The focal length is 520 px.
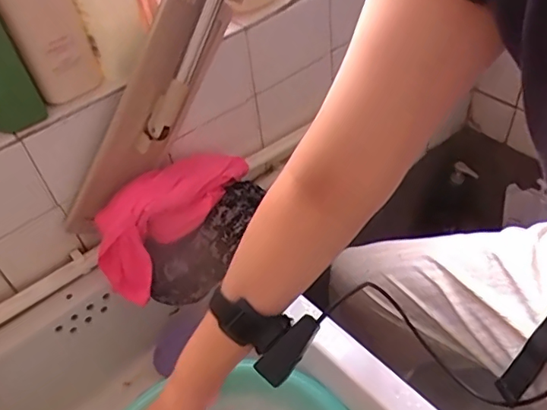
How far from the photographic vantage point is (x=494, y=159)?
120.7 cm

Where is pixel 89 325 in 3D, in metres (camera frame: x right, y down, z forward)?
(-0.235, 0.153, 0.661)

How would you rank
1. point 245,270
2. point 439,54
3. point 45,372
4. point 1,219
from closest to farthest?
point 439,54 → point 245,270 → point 1,219 → point 45,372

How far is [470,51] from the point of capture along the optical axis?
0.335 metres

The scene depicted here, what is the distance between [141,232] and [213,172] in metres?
0.120

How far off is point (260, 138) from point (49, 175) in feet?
1.032

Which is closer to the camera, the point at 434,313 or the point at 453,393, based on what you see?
the point at 434,313

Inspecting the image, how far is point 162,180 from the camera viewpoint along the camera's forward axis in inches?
24.64

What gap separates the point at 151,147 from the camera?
628mm

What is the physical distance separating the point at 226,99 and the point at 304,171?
309 mm

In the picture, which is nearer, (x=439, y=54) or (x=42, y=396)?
(x=439, y=54)

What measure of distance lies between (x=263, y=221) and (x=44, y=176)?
0.277m

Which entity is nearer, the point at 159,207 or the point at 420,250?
the point at 159,207

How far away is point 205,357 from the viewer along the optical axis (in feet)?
1.575

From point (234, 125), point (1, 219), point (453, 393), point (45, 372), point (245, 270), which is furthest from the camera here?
point (453, 393)

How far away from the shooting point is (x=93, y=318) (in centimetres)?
66.2

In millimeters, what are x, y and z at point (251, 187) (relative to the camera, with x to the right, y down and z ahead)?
(-30, -25, 727)

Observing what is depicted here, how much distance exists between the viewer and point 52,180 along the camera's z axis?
0.583m

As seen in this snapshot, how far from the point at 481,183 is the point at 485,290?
680mm

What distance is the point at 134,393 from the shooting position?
30.10 inches

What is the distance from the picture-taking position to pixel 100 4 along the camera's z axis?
0.519 meters

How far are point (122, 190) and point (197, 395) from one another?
0.848ft

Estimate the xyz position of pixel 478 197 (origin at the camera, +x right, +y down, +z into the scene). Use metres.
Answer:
(0.481, -0.017, 1.219)
